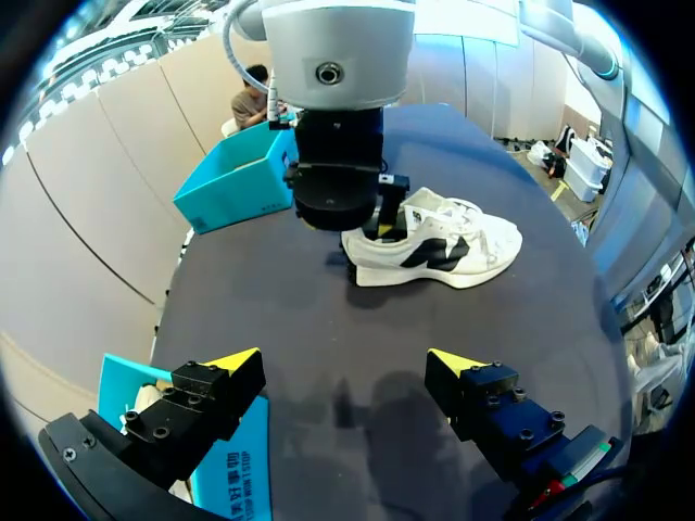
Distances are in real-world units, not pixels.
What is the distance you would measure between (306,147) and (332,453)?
0.338 metres

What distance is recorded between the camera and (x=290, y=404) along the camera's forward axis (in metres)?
0.270

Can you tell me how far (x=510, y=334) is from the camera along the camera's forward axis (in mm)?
255

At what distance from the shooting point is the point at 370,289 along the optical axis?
35.3 cm

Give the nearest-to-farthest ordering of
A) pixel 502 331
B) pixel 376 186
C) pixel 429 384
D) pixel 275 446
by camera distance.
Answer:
pixel 429 384 → pixel 376 186 → pixel 275 446 → pixel 502 331

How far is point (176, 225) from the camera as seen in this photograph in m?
1.659

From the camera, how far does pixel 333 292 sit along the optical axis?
1.190 ft

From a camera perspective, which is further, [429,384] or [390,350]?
[390,350]

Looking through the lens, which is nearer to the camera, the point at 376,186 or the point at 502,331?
the point at 376,186

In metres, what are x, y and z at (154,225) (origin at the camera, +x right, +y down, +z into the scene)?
(-1.570, -0.338, 1.388)

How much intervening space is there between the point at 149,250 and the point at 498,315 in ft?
6.733

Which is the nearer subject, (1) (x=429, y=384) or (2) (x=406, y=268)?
(1) (x=429, y=384)

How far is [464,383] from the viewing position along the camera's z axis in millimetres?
68

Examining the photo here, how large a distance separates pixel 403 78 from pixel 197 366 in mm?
196

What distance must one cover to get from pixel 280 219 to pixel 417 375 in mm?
421

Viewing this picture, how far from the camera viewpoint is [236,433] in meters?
0.190

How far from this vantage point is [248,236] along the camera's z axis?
1.634ft

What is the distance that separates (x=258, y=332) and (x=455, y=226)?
1.093 ft

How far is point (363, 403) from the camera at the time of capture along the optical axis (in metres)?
0.256

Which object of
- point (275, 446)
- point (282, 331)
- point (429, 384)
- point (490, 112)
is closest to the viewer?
point (429, 384)

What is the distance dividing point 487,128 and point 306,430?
9.021 feet

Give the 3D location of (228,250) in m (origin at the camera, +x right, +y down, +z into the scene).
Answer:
(-0.272, -0.037, 0.487)

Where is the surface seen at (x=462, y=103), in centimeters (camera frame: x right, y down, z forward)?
(114.1, -159.1, 161.2)
